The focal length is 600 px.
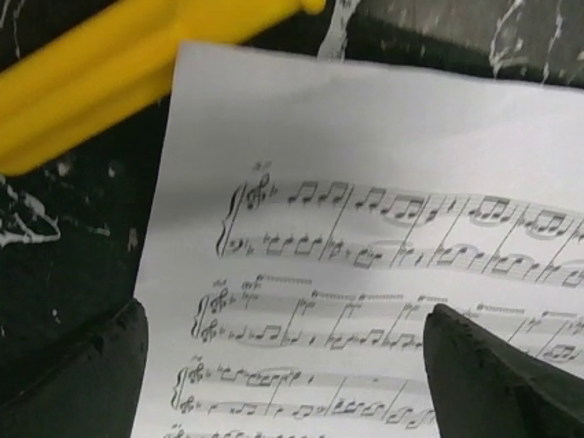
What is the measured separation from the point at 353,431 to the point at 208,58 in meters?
0.169

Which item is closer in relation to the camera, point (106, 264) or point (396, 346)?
point (106, 264)

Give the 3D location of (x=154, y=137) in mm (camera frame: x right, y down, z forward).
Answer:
(-33, -19, 143)

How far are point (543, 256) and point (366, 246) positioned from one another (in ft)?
0.185

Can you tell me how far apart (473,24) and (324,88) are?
0.035m

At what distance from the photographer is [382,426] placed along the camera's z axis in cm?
23.8

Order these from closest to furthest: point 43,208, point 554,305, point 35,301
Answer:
1. point 43,208
2. point 35,301
3. point 554,305

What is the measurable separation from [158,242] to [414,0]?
0.090 metres

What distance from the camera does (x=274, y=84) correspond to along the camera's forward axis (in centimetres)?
13.6

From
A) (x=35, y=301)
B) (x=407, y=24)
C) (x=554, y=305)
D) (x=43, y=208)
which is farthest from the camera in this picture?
(x=554, y=305)

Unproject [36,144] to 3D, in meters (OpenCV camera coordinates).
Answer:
(-0.054, -0.016, 0.126)

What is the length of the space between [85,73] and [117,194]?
0.042 metres

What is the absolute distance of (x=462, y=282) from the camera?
0.185m

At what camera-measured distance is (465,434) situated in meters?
0.112

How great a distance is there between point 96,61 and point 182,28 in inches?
0.71

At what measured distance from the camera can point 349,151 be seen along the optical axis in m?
0.150

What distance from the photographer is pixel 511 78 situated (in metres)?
0.141

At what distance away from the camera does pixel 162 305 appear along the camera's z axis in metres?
0.180

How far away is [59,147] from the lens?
130 millimetres

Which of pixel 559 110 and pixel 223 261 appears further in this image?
pixel 223 261

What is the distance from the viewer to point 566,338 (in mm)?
211

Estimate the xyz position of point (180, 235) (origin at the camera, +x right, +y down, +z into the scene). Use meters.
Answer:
(-0.031, 0.005, 0.163)
